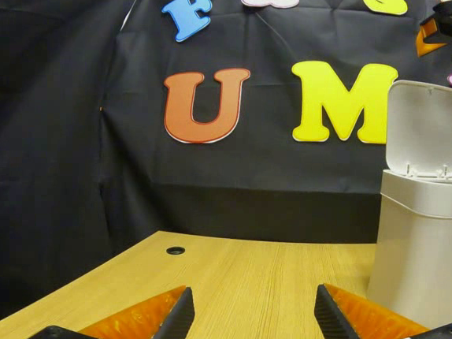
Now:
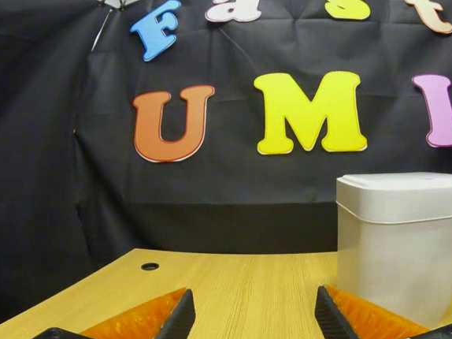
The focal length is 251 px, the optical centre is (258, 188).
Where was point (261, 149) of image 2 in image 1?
[297, 136]
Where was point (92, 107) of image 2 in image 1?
[121, 86]
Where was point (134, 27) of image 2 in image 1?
[165, 8]
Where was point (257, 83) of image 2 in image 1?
[295, 69]
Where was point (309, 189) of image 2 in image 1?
[343, 179]
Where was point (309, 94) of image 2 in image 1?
[347, 84]
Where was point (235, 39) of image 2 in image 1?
[272, 25]
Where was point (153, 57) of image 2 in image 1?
[186, 38]
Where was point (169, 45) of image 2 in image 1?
[203, 27]
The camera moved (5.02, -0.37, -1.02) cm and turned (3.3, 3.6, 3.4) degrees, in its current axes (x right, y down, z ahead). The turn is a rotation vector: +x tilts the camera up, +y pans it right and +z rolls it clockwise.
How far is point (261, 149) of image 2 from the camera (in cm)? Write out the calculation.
Same point in image 1: (297, 136)
Lens distortion: too large to triangulate
Depth ≈ 74.5 cm
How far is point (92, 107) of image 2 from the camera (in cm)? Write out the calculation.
Same point in image 1: (121, 86)
Lens distortion: too large to triangulate
Depth ≈ 72.5 cm
